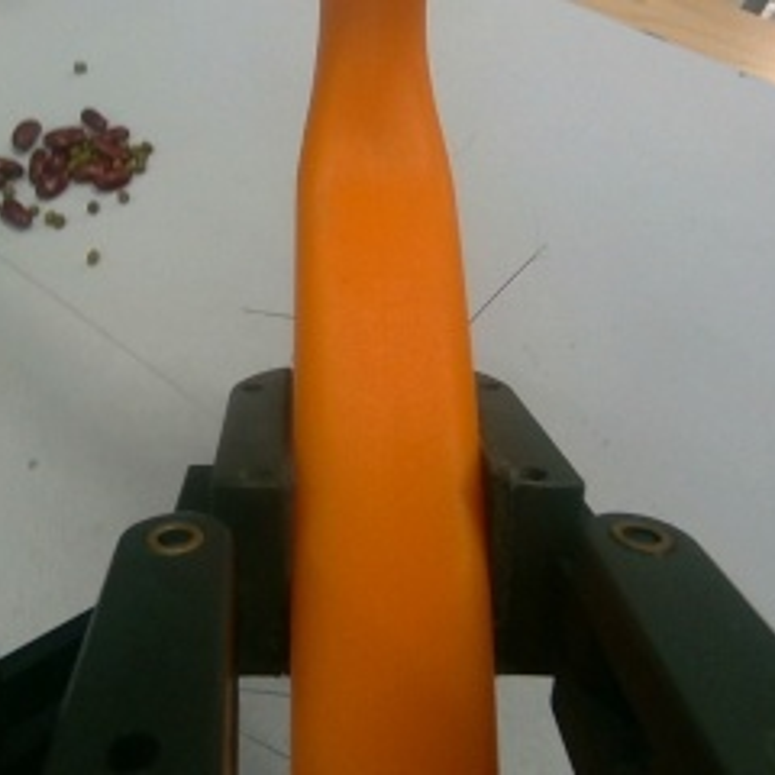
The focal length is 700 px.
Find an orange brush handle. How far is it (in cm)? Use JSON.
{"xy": [392, 660], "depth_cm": 7.5}
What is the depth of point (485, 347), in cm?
23.7
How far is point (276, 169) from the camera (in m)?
0.279
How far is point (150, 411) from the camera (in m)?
0.219
